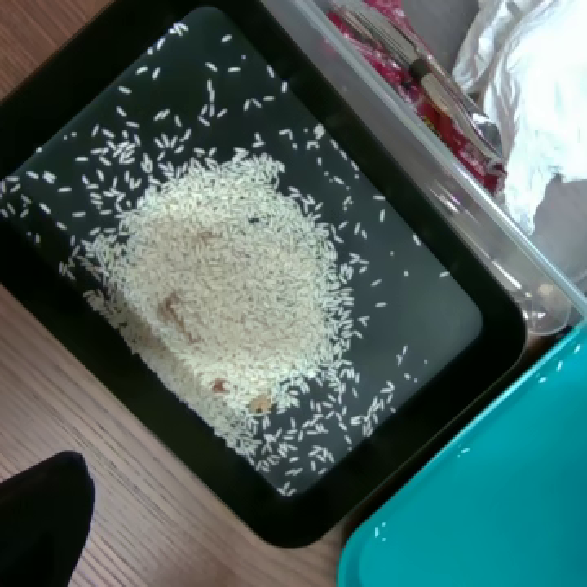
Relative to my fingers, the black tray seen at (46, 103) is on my left.
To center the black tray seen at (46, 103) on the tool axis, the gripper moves 155 millimeters to the left and 42 millimeters up.
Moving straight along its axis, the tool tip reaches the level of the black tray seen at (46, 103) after 215 millimeters.
